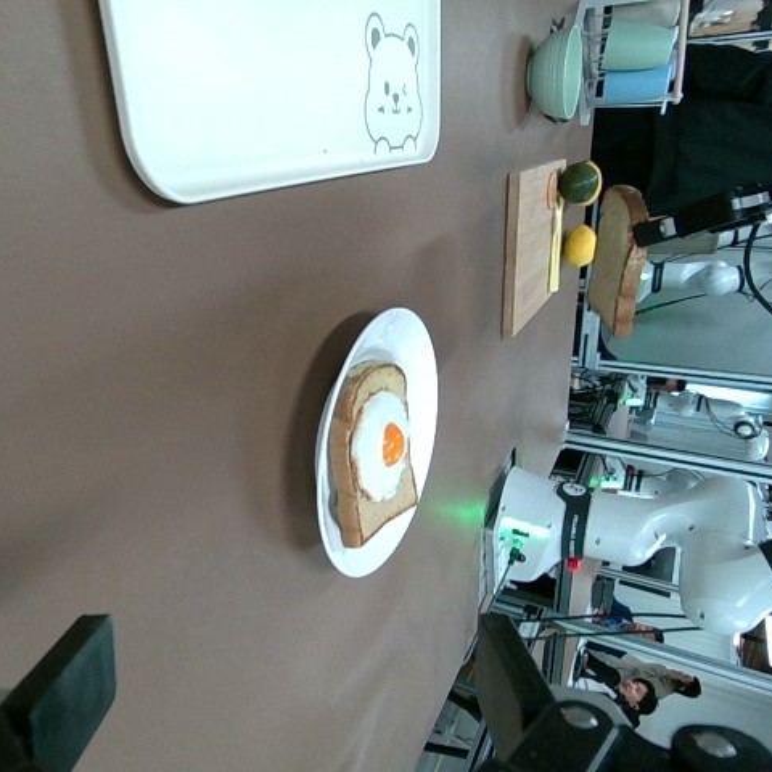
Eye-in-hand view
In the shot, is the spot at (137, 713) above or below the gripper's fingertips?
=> below
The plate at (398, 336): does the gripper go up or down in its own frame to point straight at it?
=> up
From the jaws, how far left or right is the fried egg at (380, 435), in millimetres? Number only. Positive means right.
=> +45
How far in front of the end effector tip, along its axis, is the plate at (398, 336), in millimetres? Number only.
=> 366
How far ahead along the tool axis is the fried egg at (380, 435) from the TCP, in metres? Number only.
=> 0.339
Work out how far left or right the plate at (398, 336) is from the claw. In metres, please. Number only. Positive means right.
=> +0.061
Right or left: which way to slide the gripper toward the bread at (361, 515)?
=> right
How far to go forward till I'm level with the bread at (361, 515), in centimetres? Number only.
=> 31.6
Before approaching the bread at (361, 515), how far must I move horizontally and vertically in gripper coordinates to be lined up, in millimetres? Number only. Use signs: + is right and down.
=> [+29, +61]
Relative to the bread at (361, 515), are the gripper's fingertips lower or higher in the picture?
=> lower
